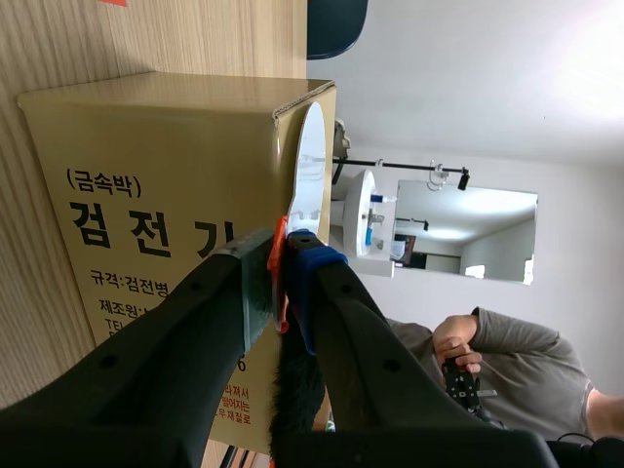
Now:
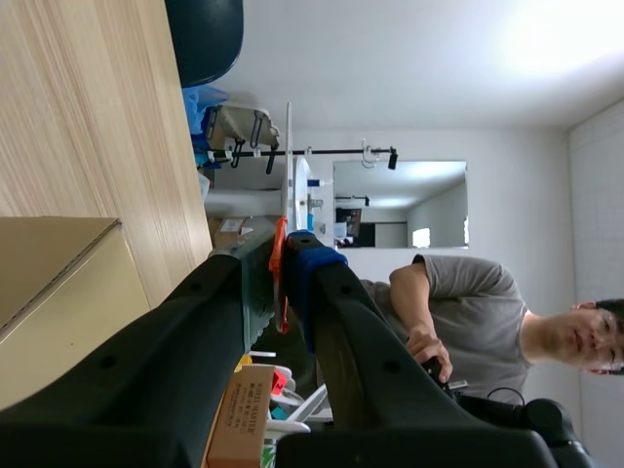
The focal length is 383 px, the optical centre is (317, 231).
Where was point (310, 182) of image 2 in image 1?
[373, 198]
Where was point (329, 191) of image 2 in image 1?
[391, 208]
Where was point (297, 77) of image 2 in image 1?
[379, 92]
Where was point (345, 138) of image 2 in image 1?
[414, 160]
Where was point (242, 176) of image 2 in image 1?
hidden
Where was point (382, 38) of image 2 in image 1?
[471, 60]
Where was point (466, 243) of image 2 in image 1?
[527, 284]
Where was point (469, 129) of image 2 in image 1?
[545, 165]
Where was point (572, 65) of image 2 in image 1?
out of view
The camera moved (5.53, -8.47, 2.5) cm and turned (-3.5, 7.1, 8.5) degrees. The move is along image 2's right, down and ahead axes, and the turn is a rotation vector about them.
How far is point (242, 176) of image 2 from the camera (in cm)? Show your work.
In image 1: hidden, so can't triangulate
Depth by eye ≈ 246.6 cm
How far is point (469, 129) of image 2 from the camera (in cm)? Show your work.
In image 1: (545, 165)
Lens distortion: small
Corrected for the turn = (545, 165) rotated by (3.5, -7.1, -8.5) degrees = (475, 117)
Parallax in y = 117 − 129 = -12 px
Pixels from centre = 117 − 231 = -114 px
Depth = (focal length × move down − pixels from centre × move ahead) / parallax = (383 × (-8.47) − (-114) × 2.5) / (-12) = (-3244.01 − (-285)) / (-12) = -2959.01 / (-12) = 246.6 cm
